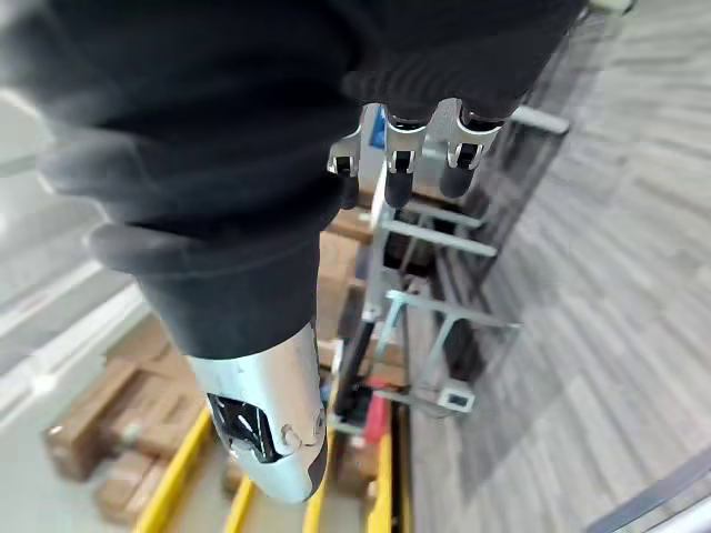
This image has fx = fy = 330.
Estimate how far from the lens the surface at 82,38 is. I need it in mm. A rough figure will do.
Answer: 33 millimeters
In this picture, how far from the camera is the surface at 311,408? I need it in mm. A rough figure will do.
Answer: 107 millimeters
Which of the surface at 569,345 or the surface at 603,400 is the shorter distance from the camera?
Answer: the surface at 603,400
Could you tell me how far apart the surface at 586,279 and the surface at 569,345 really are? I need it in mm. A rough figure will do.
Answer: 220 millimeters
